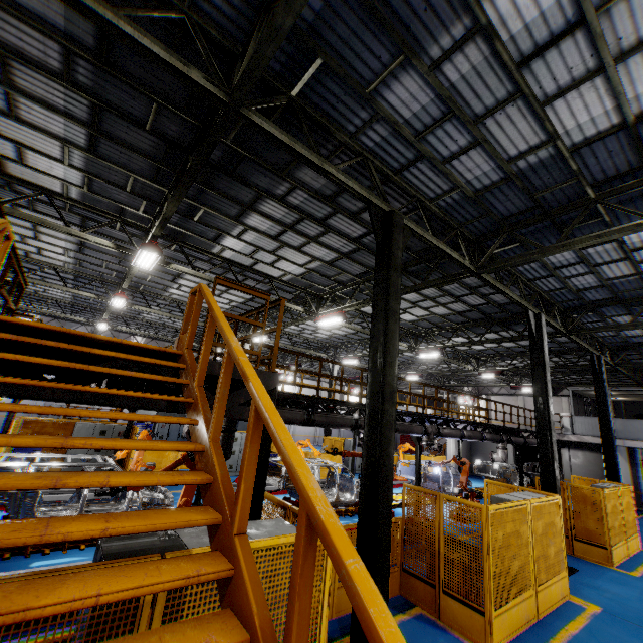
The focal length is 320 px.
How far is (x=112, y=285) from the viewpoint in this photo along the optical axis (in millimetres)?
17625

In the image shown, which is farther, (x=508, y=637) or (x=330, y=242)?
(x=330, y=242)

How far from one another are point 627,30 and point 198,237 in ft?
36.2

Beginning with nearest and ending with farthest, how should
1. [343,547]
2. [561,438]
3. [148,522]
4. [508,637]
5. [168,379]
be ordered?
[343,547] → [148,522] → [168,379] → [508,637] → [561,438]

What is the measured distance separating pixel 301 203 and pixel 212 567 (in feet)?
27.8

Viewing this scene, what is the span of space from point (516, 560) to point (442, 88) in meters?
9.18

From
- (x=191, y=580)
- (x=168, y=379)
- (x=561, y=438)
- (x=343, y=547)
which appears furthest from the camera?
(x=561, y=438)

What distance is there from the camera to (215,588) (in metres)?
3.17

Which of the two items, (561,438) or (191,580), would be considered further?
(561,438)

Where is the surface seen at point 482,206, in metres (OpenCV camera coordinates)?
(4.11, -2.93, 8.19)

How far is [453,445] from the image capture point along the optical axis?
27484 mm

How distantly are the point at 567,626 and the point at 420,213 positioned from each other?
385 inches

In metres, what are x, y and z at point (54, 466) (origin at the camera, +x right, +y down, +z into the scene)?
(-6.22, 3.39, 7.50)

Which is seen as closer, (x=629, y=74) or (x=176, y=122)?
(x=629, y=74)

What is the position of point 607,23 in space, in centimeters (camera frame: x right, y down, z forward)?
(396, -413, 445)

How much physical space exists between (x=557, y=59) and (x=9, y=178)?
1306 centimetres

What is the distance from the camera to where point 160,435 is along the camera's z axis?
21.4m

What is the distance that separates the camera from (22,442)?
2164 millimetres

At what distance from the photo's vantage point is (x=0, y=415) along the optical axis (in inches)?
951

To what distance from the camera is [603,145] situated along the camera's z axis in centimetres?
625

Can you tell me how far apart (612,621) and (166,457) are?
50.1 feet

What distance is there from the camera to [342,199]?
8.63 meters

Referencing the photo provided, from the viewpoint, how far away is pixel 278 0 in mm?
4176
